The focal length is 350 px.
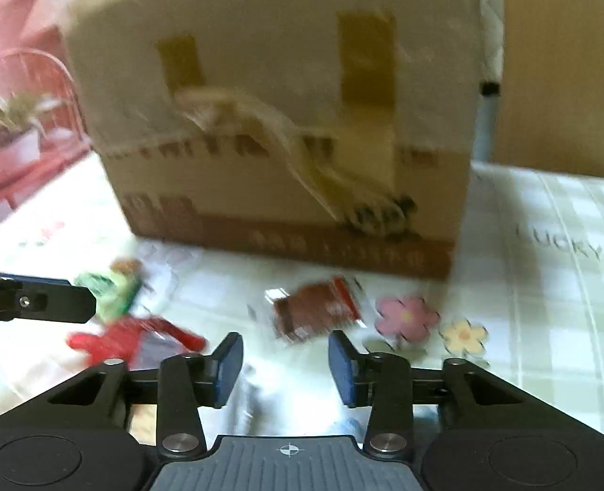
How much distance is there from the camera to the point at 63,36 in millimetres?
192

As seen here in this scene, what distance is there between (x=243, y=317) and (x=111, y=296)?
0.106 m

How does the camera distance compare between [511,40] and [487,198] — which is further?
[511,40]

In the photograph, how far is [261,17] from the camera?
16.1 centimetres

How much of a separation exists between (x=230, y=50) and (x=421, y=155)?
0.126m

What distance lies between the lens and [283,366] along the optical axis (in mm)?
200

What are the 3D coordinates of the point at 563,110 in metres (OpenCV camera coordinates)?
(0.402, -0.209, 0.396)

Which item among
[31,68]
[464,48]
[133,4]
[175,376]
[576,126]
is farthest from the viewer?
[31,68]

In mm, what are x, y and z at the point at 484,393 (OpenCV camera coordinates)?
(44, 35, 70)

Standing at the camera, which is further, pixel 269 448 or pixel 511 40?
pixel 511 40

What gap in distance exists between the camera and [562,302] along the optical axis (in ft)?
0.670

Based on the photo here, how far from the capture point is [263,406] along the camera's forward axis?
0.180 metres

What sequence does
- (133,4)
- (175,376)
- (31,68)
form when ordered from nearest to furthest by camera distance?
1. (175,376)
2. (133,4)
3. (31,68)

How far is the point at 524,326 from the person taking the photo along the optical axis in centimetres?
19.6

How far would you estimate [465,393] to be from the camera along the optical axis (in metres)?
0.066

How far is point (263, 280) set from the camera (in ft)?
0.849

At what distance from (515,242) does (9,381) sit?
439 millimetres

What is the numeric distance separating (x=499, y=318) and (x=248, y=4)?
24.7 centimetres

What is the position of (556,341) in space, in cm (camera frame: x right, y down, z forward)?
(17.0, 6.3, 18.1)

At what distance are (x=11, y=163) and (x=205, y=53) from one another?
0.914m

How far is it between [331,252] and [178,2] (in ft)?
0.663

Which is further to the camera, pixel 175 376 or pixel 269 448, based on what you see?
pixel 175 376

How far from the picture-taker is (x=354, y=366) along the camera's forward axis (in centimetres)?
9.7
